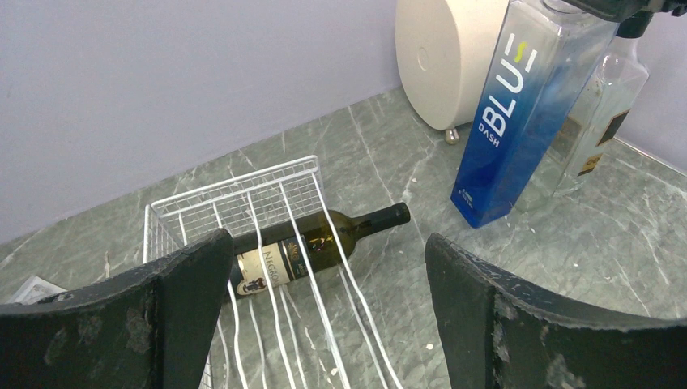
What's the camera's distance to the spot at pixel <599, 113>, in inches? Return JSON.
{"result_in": 16.2}
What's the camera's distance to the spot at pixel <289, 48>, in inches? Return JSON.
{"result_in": 24.0}
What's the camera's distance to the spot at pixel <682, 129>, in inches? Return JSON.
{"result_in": 21.7}
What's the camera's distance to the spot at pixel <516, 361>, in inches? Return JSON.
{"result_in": 2.8}
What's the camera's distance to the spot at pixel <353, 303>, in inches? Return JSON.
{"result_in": 17.4}
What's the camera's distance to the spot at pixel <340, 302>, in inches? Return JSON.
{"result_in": 17.6}
